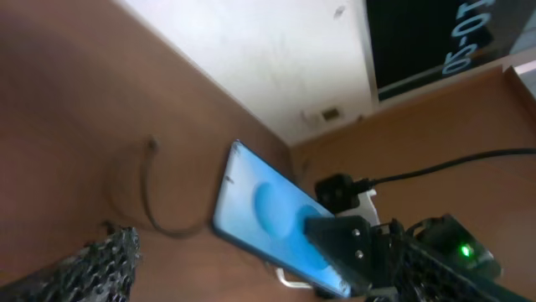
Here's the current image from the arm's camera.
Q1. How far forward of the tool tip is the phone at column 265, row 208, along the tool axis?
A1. ~91 mm.

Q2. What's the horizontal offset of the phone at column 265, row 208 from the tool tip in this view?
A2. 2 mm to the left.

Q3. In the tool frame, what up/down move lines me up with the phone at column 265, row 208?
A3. 54 mm down.

